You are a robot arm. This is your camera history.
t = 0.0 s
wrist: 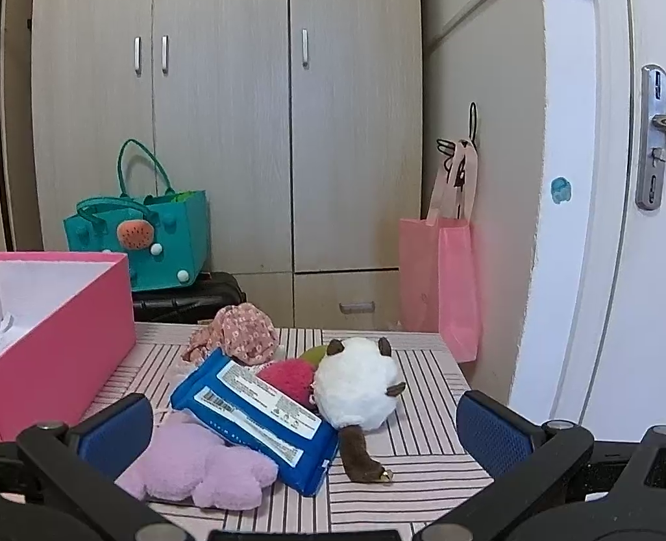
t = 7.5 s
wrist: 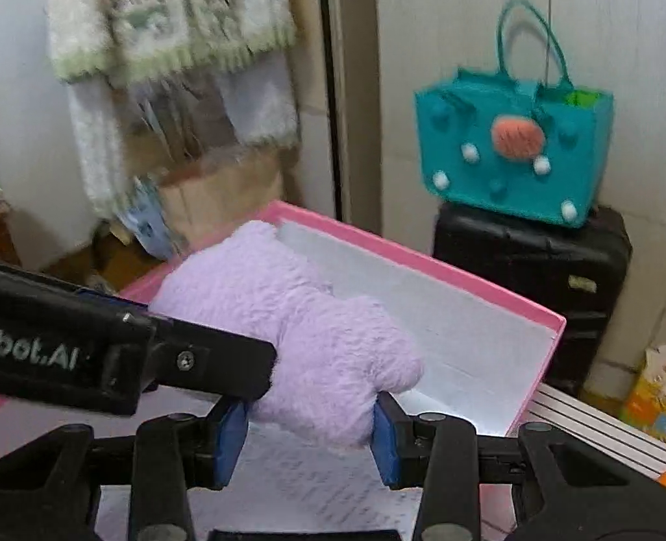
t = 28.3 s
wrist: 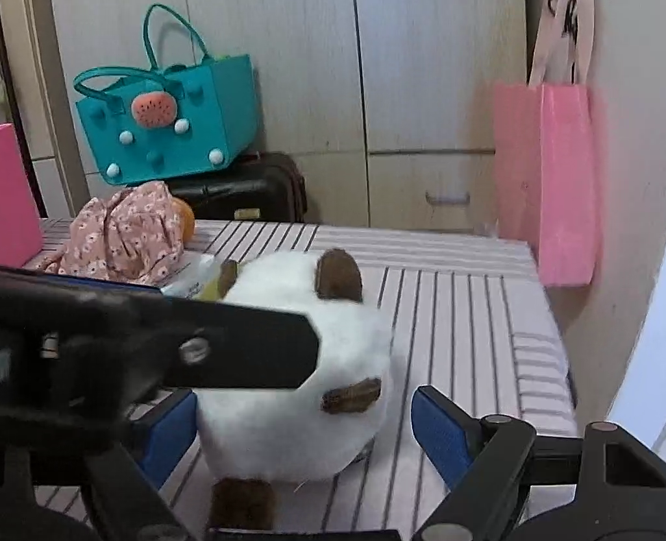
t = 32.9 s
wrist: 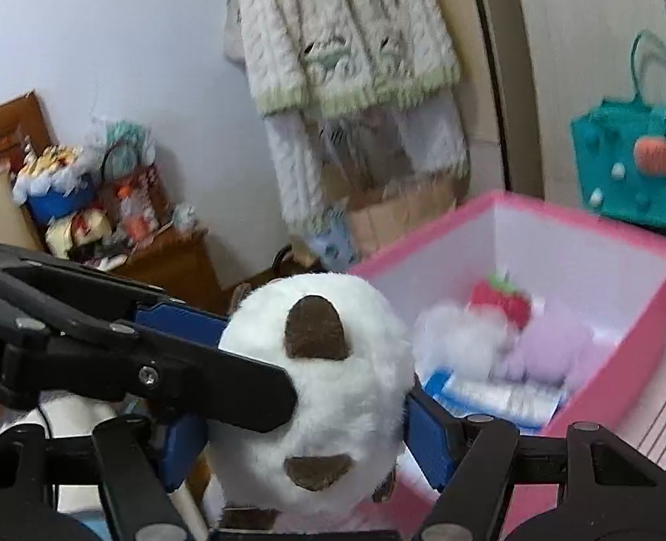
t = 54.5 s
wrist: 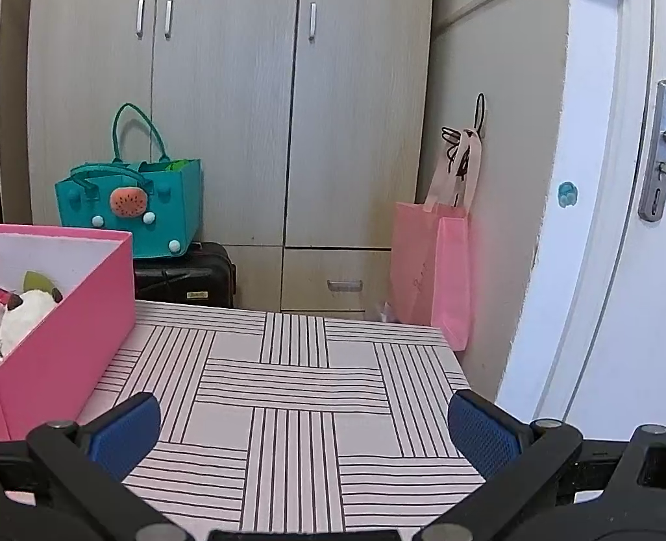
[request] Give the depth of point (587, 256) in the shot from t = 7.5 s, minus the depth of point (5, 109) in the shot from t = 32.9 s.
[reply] -47.6 cm
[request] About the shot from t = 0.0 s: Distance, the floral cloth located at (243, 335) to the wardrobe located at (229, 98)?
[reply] 86.5 cm
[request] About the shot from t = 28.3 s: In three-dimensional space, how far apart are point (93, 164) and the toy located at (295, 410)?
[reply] 116.2 cm
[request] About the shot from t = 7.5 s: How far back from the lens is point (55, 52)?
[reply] 77.3 cm
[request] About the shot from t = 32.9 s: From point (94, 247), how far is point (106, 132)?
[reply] 37.6 cm
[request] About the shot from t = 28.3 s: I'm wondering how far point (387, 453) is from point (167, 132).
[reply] 81.1 cm
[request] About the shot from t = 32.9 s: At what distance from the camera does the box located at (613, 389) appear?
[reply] 27.0 cm
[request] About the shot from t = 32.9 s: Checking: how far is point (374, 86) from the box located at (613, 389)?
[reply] 102.6 cm
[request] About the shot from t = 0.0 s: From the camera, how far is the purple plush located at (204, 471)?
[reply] 30.0 cm
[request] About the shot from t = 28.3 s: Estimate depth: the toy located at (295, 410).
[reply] 13.9 cm
